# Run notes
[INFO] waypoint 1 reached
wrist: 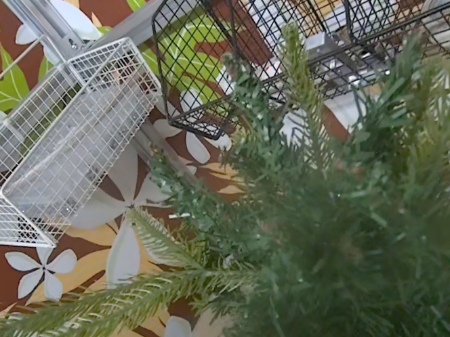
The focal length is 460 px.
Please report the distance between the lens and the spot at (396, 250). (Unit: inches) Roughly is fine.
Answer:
6 inches
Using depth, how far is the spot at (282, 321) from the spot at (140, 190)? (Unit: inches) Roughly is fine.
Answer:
25 inches
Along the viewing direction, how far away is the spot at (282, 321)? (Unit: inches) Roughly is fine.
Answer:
7 inches
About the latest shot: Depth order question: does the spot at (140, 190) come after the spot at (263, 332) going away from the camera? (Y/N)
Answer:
Y
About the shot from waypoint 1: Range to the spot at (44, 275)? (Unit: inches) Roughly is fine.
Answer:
26 inches
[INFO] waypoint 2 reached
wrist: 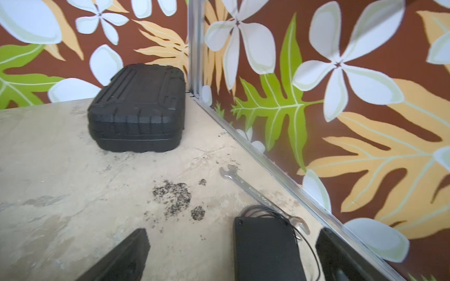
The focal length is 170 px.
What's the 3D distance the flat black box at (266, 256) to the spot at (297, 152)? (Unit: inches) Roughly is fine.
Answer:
8 inches
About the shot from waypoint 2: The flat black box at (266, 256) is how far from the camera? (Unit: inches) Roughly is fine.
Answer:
7 inches
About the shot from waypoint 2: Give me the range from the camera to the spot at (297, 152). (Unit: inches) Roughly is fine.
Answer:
13 inches
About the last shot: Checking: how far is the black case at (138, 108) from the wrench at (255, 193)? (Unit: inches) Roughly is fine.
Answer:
9 inches
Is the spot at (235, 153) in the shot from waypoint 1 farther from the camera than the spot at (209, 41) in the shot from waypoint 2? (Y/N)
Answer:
N
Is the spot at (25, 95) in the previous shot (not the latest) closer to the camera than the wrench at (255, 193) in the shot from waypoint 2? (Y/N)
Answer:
N
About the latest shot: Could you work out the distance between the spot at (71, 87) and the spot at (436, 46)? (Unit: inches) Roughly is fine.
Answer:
24 inches
